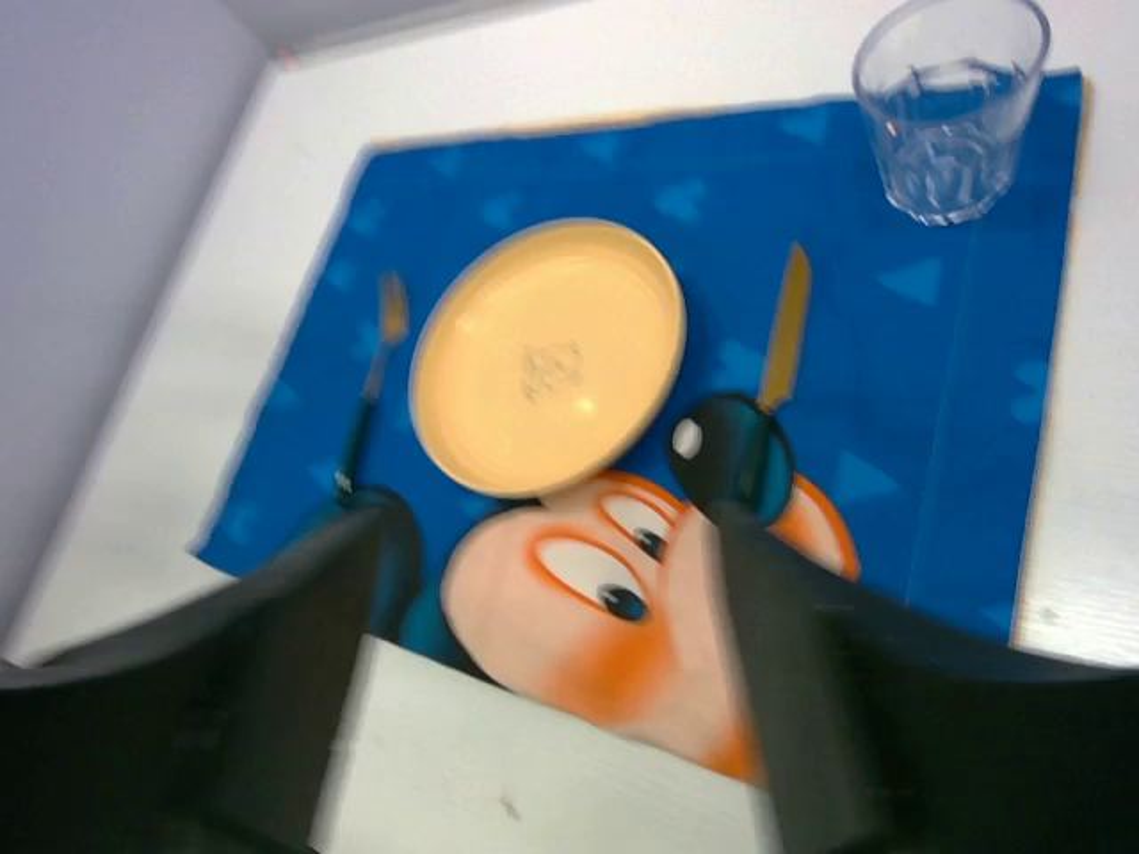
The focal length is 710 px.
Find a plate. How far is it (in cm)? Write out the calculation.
Pixel: (549, 353)
Edge pixels: (439, 467), (656, 249)
Size in the image = √((656 - 439)² + (467 - 249)²) = 308 px
Real size ≈ 19.9 cm
Depth = focal length × real size / size in the image = 710 × 19.9 / 308 = 45.9 cm
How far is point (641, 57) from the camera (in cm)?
55.2
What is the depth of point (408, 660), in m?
0.45
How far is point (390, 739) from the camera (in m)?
0.44
